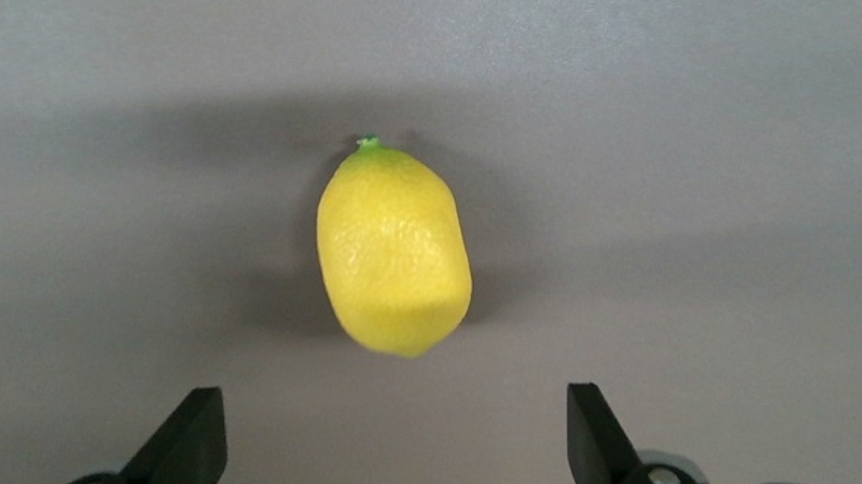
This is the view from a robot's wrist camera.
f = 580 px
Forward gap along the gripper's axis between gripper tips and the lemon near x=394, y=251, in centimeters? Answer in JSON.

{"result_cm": 5.7}

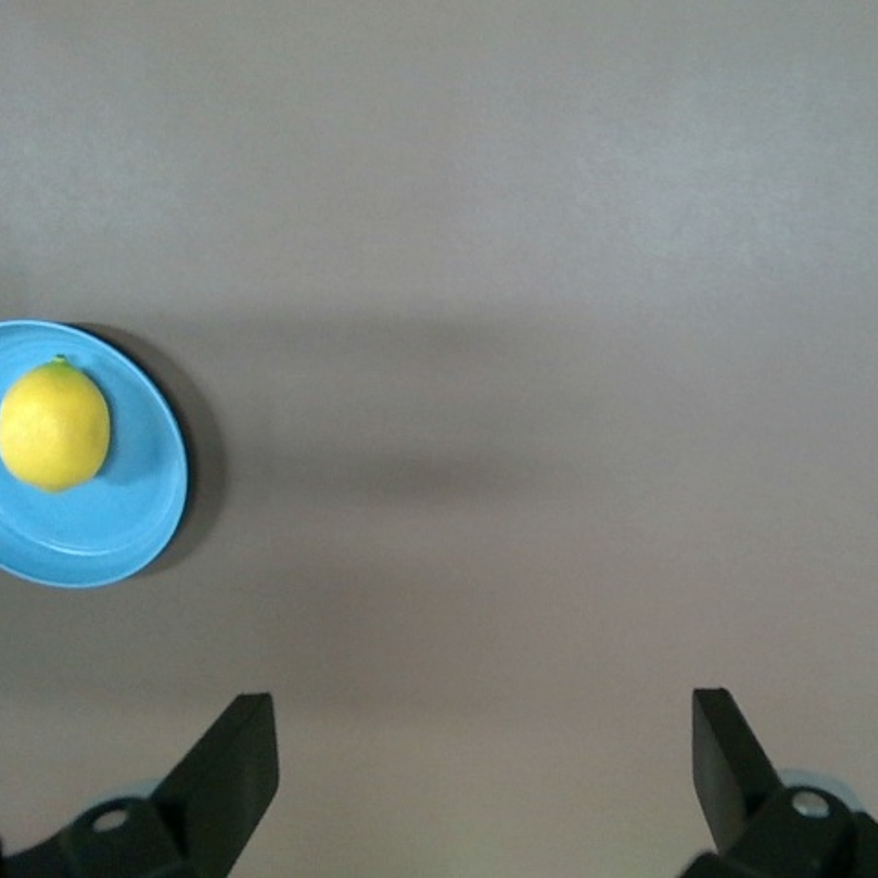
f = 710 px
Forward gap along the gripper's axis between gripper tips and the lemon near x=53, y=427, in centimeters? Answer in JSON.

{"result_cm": 30.5}

